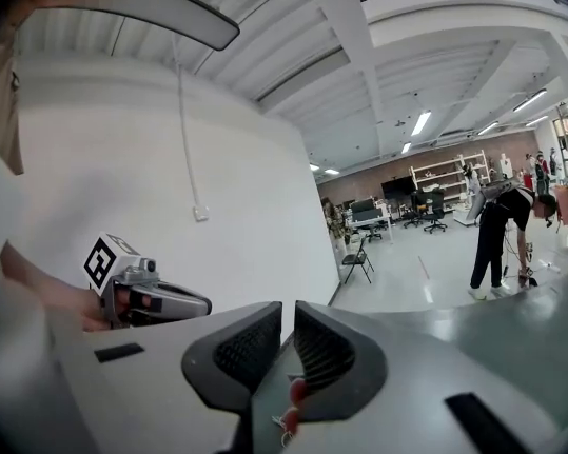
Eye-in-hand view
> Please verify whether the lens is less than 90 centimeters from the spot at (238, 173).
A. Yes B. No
B
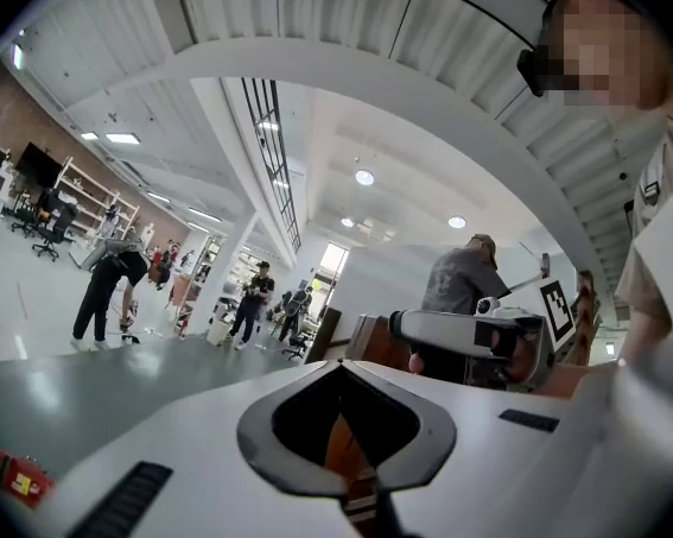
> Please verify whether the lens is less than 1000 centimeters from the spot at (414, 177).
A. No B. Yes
B
